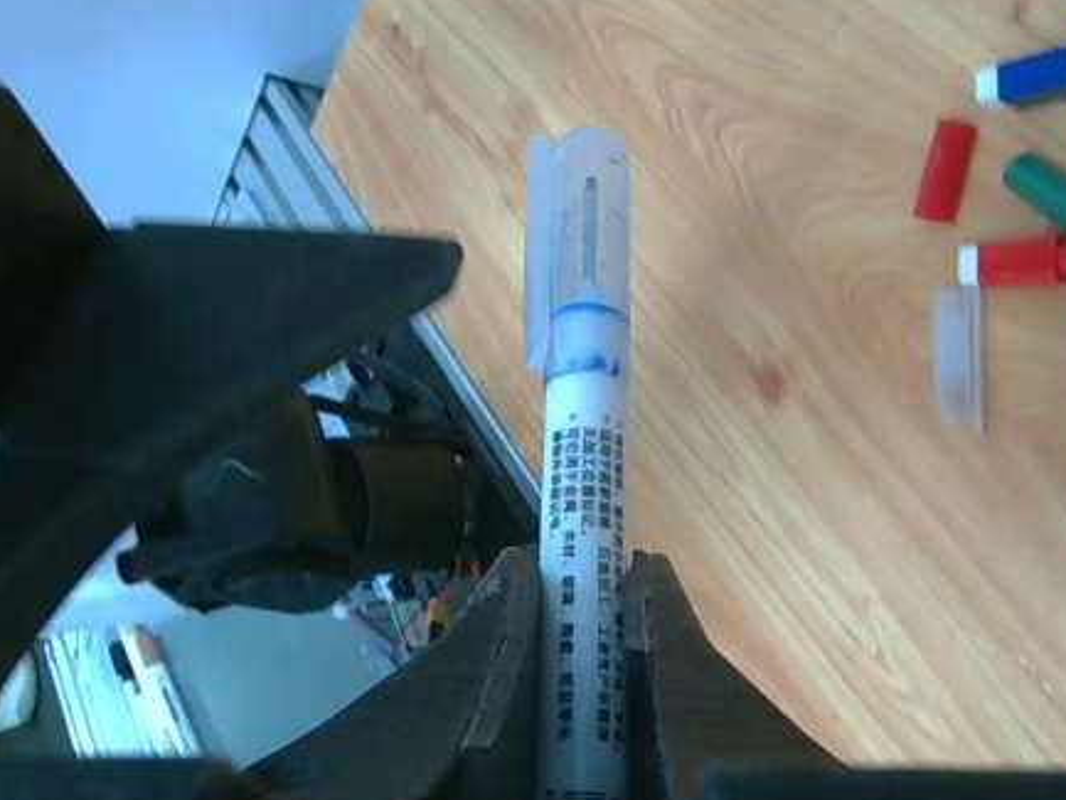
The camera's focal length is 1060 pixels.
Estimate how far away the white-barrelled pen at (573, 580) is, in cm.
12.8
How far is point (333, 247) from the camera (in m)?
0.208
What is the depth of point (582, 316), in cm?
14.4
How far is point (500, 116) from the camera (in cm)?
48.3
